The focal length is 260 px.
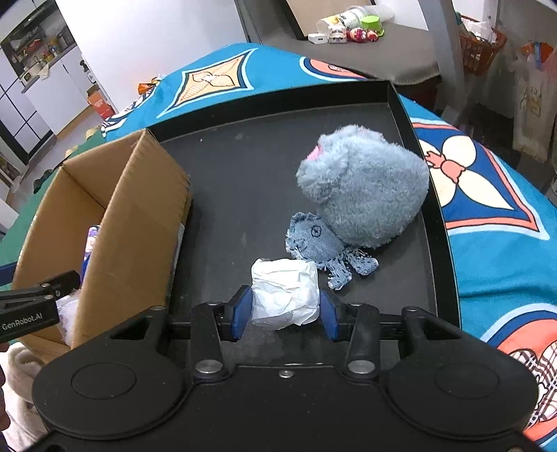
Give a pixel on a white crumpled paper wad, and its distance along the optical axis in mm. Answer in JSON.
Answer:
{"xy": [285, 296], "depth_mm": 127}

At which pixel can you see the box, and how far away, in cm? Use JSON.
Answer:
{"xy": [139, 208], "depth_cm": 17.0}

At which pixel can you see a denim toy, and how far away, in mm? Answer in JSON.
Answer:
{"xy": [320, 243], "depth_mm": 187}

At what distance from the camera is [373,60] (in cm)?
41.2

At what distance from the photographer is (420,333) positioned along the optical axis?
2.73 inches

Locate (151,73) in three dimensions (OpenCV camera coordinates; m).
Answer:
(-0.757, -0.870, 1.119)

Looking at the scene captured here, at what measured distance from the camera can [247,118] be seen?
0.308 m

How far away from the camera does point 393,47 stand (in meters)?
0.446

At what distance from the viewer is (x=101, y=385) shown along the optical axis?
40mm

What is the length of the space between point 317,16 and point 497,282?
0.718 m

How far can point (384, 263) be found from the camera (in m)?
0.190

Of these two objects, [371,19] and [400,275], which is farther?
[371,19]

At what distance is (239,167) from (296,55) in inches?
11.28

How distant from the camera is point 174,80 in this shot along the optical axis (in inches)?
18.79

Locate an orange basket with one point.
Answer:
[481,45]

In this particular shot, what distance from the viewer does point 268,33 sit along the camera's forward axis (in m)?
0.549

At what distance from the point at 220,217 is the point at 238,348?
12.3 cm

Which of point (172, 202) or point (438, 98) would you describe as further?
point (438, 98)

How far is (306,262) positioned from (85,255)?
0.799 feet

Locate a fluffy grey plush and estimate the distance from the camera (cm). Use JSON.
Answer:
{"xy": [368, 184], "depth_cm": 15.1}

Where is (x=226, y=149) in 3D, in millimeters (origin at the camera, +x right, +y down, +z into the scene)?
(-71, -94, 292)

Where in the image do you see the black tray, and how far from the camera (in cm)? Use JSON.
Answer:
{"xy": [243, 181], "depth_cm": 26.1}

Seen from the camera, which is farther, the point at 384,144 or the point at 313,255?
the point at 313,255
